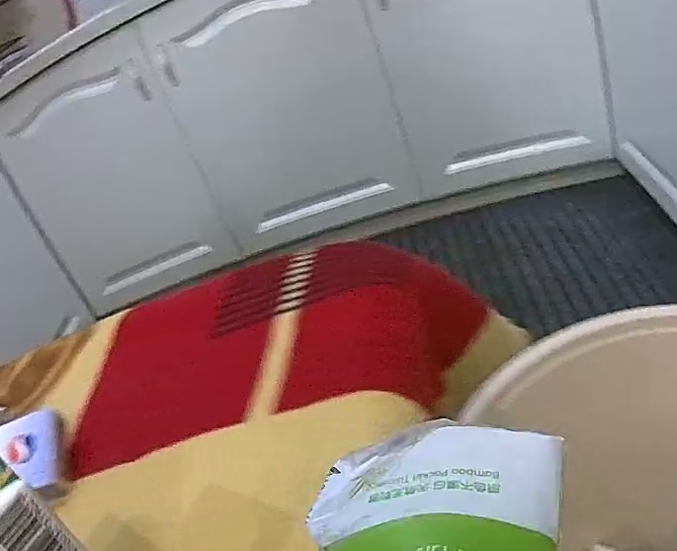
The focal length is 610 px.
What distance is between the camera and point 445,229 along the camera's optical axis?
54.73 inches

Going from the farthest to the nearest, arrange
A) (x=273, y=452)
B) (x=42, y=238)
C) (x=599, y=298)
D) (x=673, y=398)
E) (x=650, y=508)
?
(x=42, y=238)
(x=599, y=298)
(x=650, y=508)
(x=673, y=398)
(x=273, y=452)

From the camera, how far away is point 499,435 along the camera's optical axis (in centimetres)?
12.1

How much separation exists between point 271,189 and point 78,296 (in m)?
0.594

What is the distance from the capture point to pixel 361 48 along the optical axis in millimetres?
1235

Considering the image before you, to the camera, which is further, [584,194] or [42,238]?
[42,238]

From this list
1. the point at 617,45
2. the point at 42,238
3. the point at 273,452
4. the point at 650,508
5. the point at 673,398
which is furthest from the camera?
the point at 42,238

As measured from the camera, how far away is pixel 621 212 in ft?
4.016

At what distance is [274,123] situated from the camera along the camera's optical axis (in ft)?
4.356

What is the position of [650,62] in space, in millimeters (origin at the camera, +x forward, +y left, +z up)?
(968, -530, 423)

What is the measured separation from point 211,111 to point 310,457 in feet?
3.926

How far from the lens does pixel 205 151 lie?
135.9 cm

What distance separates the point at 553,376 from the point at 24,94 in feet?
4.450

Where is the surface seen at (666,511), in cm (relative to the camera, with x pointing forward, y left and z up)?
(38.2, -24.4, -16.7)

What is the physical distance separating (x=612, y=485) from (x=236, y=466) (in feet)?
0.903

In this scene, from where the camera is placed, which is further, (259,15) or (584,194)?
(584,194)

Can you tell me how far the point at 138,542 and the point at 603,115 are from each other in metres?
1.345

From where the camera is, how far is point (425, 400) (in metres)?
0.260

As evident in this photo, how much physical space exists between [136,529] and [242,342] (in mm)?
114

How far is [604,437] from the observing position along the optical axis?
1.159 feet

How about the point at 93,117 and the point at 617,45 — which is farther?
the point at 93,117

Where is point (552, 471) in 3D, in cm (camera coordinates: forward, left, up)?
(11.3, -4.3, -3.9)

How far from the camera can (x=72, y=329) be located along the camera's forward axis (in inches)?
57.74
